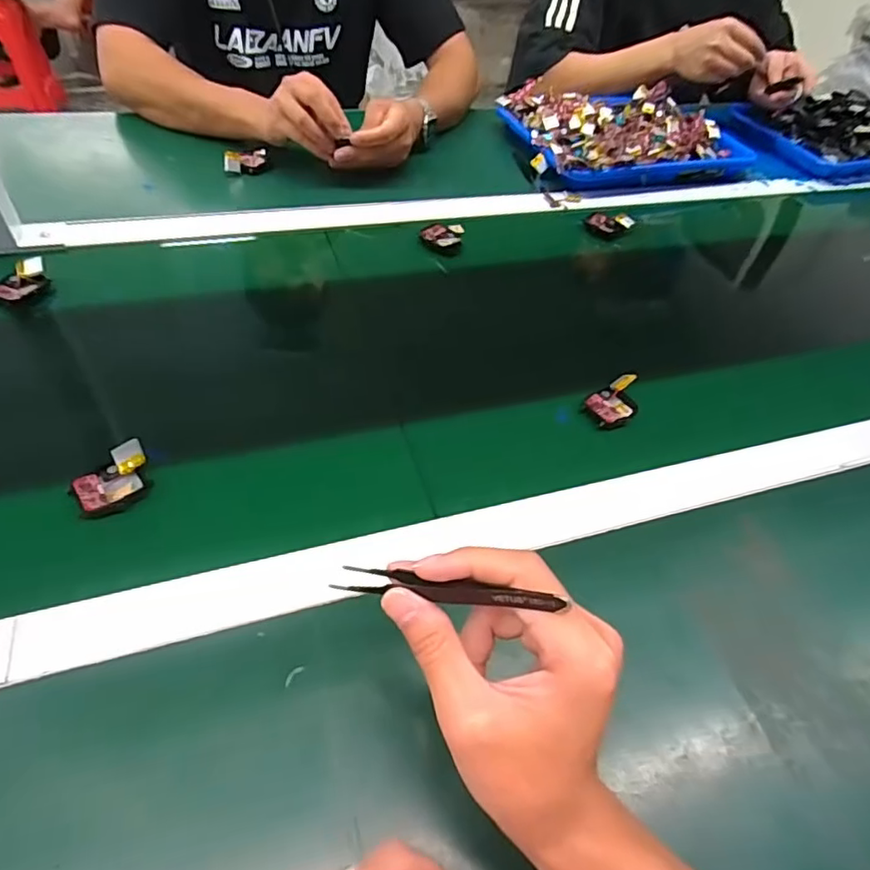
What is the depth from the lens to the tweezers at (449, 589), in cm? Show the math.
Opposite edges: (349, 570), (566, 599)
Physical size parallel to the image plane ≈ 9.8 cm
Apparent size = √((566 − 349)² + (599 − 570)²) = 219 px
Focal length ≈ 570 px
Depth = focal length × physical size / apparent size = 570 × 9.8 / 219 = 25.5 cm
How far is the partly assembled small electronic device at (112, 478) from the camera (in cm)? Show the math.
Opposite edges: (77, 504), (147, 460)
Physical size parallel to the image plane ≈ 5.8 cm
Apparent size = √((147 − 77)² + (504 − 460)²) = 83 px
Depth = focal length × physical size / apparent size = 570 × 5.8 / 83 = 39.8 cm
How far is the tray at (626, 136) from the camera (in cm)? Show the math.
Opposite edges: (514, 145), (745, 145)
Physical size parallel to the image plane ≈ 34.1 cm
Apparent size = 745 − 514 = 231 px
Depth = focal length × physical size / apparent size = 570 × 34.1 / 231 = 84.1 cm
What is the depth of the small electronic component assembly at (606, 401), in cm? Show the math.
Opposite edges: (620, 375), (620, 427)
Physical size parallel to the image plane ≈ 4.5 cm
Apparent size = 427 − 375 = 52 px
Depth = focal length × physical size / apparent size = 570 × 4.5 / 52 = 49.3 cm
